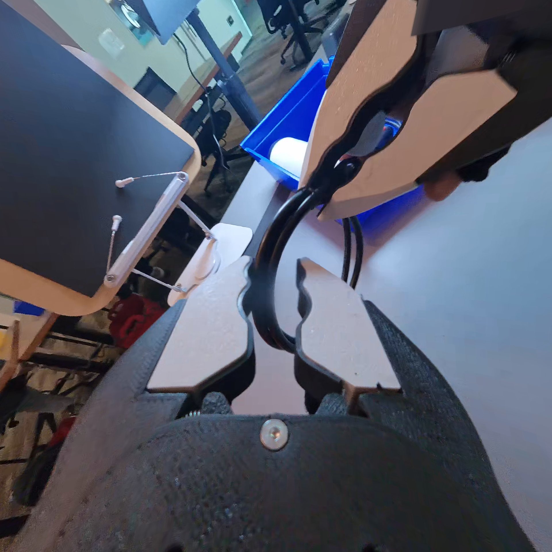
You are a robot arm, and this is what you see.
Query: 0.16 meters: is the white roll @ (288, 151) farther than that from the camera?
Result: yes
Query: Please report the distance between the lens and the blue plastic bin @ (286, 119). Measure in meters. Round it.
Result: Somewhere near 0.46 meters.
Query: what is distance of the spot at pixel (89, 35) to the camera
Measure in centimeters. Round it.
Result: Roughly 328 centimeters.
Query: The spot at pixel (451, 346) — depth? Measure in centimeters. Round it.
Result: It's about 21 centimeters away.
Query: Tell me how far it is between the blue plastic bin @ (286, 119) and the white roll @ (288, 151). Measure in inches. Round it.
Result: That's roughly 5 inches.
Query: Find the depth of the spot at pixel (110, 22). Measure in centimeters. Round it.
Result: Close to 338 centimeters.
